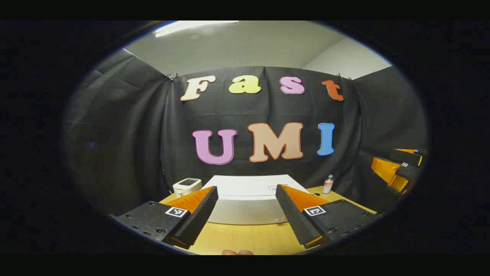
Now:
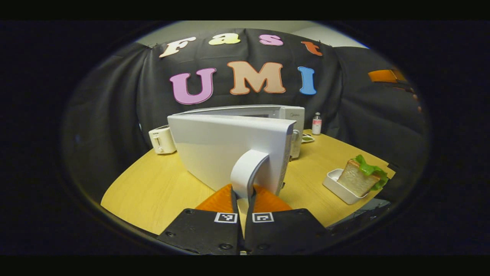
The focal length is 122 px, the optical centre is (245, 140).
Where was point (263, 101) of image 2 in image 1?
[279, 167]
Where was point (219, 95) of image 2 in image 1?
[239, 160]
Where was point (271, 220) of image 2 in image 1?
on the gripper
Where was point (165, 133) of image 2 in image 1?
[188, 190]
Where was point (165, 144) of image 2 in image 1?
hidden
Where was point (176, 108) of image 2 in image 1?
[198, 165]
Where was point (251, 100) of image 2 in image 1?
[269, 165]
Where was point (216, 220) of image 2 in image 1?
on the gripper
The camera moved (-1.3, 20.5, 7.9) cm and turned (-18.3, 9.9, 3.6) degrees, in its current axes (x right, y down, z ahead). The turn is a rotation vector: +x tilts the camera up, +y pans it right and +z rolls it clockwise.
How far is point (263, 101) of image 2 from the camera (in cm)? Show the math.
In image 1: (279, 167)
Lens distortion: too large to triangulate
Depth by eye ≈ 72.9 cm
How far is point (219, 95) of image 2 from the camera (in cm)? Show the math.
In image 1: (239, 160)
Lens distortion: too large to triangulate
Depth by eye ≈ 68.1 cm
